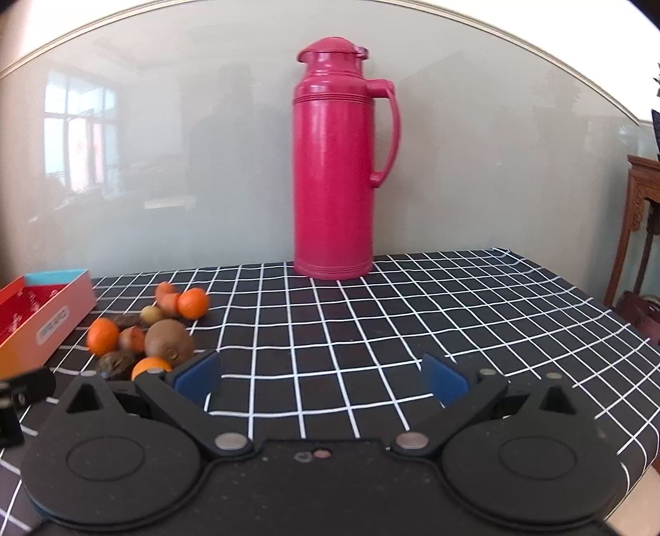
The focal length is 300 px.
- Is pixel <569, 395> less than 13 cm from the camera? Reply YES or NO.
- YES
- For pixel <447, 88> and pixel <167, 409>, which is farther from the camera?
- Pixel <447, 88>
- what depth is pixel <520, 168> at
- Approximately 58.4 cm
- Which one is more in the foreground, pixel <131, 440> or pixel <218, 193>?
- Pixel <131, 440>
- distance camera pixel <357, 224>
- Approximately 45.6 cm
